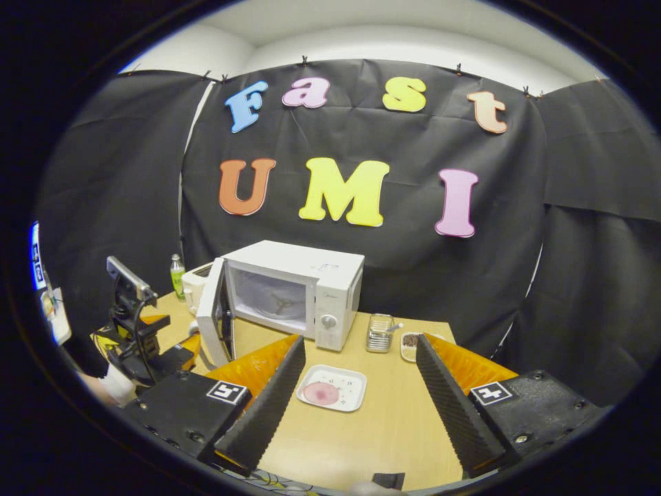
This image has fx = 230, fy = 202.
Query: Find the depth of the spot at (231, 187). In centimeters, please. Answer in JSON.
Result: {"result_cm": 84.4}
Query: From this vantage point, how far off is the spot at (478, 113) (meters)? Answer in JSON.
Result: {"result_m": 0.613}
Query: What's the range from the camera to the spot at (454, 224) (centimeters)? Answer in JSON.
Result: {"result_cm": 76.9}
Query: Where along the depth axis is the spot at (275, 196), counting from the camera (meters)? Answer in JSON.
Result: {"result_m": 0.885}
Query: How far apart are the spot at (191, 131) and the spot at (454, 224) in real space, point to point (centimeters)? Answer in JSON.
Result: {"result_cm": 125.5}
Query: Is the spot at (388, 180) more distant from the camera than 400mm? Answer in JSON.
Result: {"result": true}
